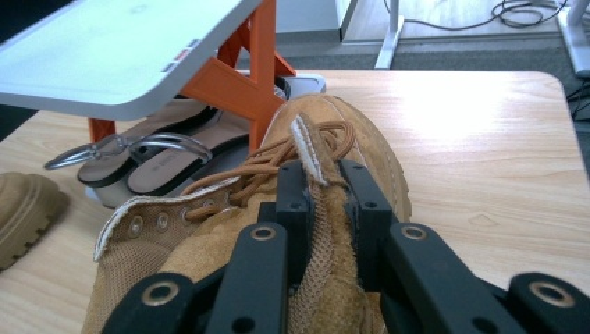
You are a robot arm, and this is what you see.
please estimate depth for point (258, 118)
Roughly is fine. Answer: Roughly 26 centimeters from the viewpoint.
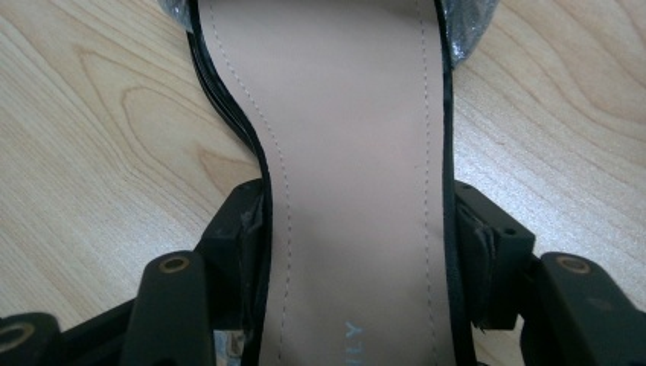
please estimate depth for point (508, 136)
Roughly is fine. Answer: Roughly 11 centimeters from the viewpoint.
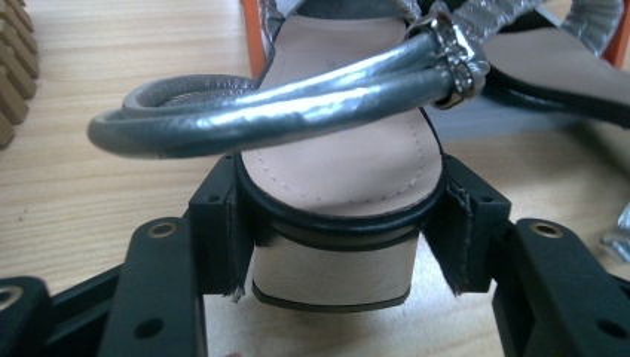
please estimate depth for point (569, 82)
Roughly is fine. Answer: Roughly 17 centimeters from the viewpoint.
